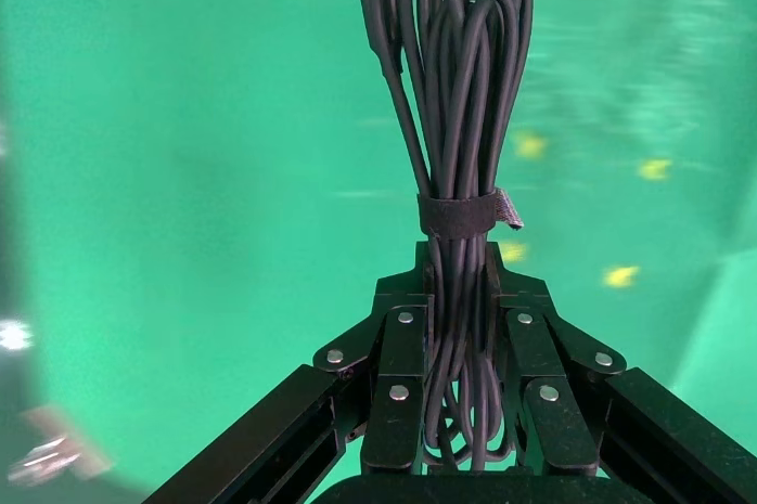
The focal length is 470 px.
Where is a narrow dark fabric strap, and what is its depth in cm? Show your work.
Location: (464, 214)
Edge pixels: (469, 198), (473, 237)
Apparent span = sqrt((473 - 469)^2 + (237 - 198)^2) = 39 px
True span ≈ 1.1 cm
Distance from the camera = focal length * true span / apparent span = 470 * 1.1 / 39 = 13.3 cm
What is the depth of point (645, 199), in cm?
25.0
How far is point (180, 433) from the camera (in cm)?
38.2
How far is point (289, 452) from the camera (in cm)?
9.0
